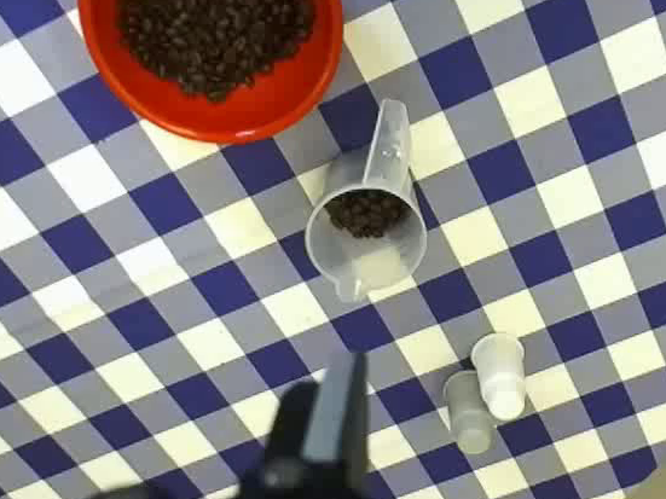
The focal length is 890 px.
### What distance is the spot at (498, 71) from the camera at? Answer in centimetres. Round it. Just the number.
63

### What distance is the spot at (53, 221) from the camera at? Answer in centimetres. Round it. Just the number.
72

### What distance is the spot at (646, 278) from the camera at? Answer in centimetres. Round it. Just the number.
71

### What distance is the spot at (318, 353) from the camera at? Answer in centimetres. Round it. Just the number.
77

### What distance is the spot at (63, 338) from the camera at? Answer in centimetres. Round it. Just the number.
78

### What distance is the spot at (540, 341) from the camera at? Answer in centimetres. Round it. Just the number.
75

